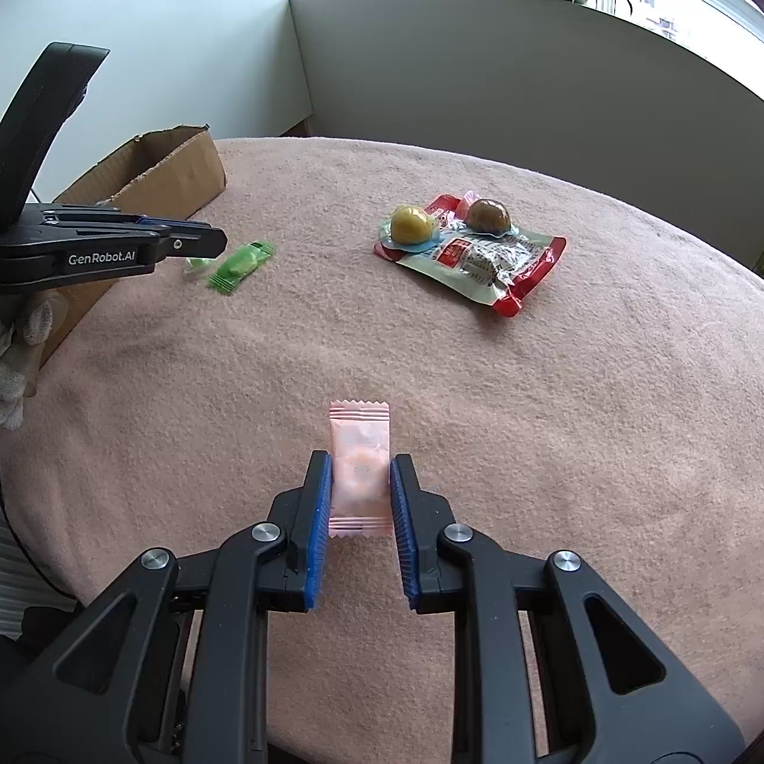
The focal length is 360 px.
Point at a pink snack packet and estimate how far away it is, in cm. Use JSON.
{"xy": [359, 425], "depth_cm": 12.6}
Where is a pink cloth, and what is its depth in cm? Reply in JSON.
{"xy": [636, 422], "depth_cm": 13.8}
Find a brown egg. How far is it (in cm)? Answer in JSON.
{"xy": [486, 215], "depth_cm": 19.2}
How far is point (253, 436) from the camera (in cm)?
16.0
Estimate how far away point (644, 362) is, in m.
0.15
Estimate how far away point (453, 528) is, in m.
0.08
